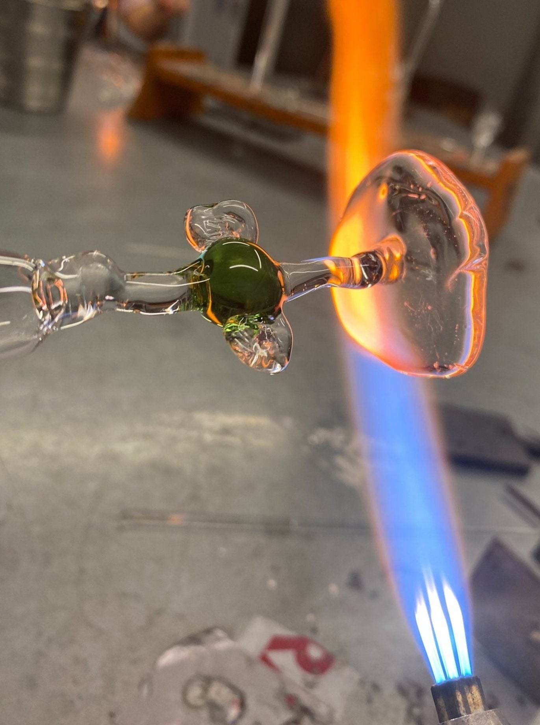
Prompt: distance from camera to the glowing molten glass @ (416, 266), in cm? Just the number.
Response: 25.4

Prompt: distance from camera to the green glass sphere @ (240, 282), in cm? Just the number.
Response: 22.0

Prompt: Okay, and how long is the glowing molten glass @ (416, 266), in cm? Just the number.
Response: 5.5

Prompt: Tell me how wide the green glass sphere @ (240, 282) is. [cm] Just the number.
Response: 2.1

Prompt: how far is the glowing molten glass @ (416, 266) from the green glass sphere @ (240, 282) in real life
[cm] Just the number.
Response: 5.6

